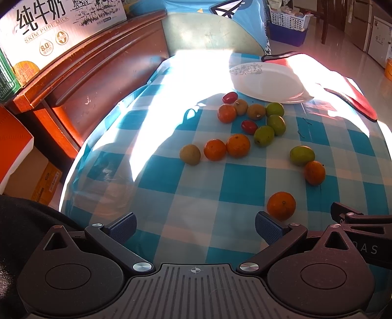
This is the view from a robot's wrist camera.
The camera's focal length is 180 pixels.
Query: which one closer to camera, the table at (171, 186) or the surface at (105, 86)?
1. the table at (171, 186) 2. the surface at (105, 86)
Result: 1
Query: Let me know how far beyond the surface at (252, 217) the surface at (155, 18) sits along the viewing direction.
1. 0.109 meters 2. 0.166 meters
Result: 2
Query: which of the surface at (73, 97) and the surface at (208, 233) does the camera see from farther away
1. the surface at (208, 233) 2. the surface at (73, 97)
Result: 2
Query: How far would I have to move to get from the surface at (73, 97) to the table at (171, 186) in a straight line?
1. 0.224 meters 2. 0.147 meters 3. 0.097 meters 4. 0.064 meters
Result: 1
